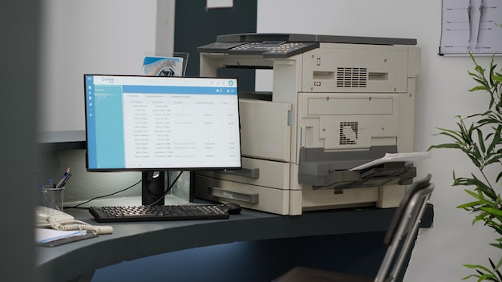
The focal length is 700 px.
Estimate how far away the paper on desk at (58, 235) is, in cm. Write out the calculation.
Opposite edges: (35, 233), (86, 233)
Actual size parallel to the image plane ≈ 12.9 cm
Apparent size = 86 - 35 = 51 px
Depth = focal length × actual size / apparent size = 700 × 12.9 / 51 = 177.1 cm
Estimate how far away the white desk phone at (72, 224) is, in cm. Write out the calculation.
Opposite edges: (35, 216), (112, 227)
Actual size parallel to the image plane ≈ 21.2 cm
Apparent size = √((112 - 35)² + (227 - 216)²) = 78 px
Depth = focal length × actual size / apparent size = 700 × 21.2 / 78 = 190.3 cm
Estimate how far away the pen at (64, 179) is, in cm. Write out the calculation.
Opposite edges: (70, 167), (56, 188)
Actual size parallel to the image plane ≈ 7.4 cm
Apparent size = √((70 - 56)² + (188 - 167)²) = 25 px
Depth = focal length × actual size / apparent size = 700 × 7.4 / 25 = 207.2 cm
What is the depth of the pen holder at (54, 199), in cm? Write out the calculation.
Opposite edges: (61, 187), (61, 211)
Actual size parallel to the image plane ≈ 7.0 cm
Apparent size = 211 - 187 = 24 px
Depth = focal length × actual size / apparent size = 700 × 7.0 / 24 = 204.2 cm
